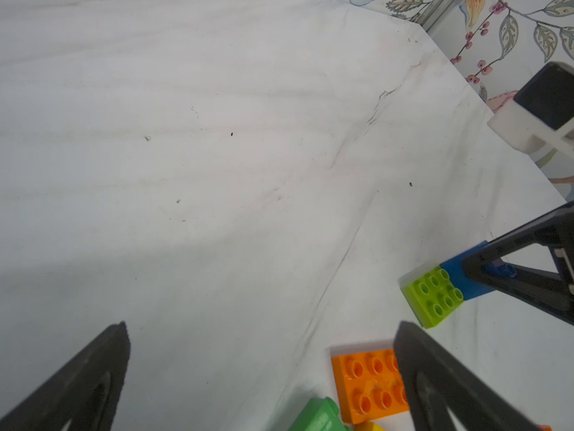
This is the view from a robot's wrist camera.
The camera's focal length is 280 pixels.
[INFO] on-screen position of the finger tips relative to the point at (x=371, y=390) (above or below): Above.
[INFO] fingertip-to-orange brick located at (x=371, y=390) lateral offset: Right: 6.5 cm.
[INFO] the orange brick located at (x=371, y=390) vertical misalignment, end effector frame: Down: 9.2 cm.
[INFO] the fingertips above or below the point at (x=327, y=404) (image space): Above.
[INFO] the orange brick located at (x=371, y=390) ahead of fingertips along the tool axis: 3.5 cm.
